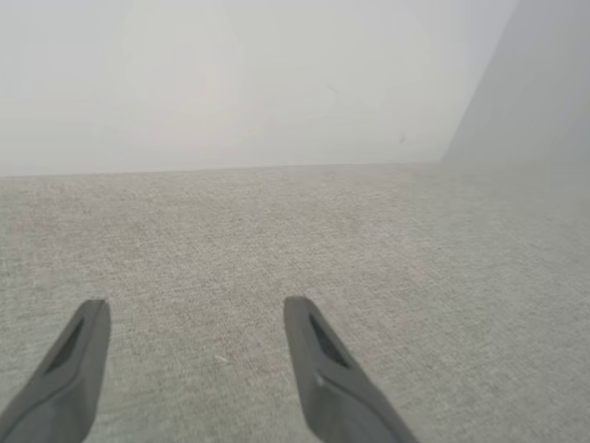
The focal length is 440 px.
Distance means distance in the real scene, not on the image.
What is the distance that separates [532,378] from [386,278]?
2.52 inches

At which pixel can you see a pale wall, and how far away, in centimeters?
(80, 45), 34.9 centimeters

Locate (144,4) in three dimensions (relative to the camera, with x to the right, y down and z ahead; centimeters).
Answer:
(-12.7, -18.7, 36.4)

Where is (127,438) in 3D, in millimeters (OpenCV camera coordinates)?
(-47, 62, 118)

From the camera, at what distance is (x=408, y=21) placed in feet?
1.789

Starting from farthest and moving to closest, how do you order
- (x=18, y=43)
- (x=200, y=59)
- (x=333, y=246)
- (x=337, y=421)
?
(x=200, y=59) > (x=18, y=43) > (x=333, y=246) > (x=337, y=421)

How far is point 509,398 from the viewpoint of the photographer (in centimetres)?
16.6

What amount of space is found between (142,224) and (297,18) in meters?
0.333

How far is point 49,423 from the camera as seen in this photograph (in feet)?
0.210

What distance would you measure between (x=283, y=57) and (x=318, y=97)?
7.4cm

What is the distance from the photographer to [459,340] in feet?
0.605

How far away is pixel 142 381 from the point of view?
0.439ft

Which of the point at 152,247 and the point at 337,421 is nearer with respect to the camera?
the point at 337,421

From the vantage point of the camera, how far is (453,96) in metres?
0.663

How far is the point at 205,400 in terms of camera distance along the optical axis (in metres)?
0.135

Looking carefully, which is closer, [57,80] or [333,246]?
[333,246]

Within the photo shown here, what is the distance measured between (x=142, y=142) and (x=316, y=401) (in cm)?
39.8

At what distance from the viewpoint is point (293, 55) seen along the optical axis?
479 mm
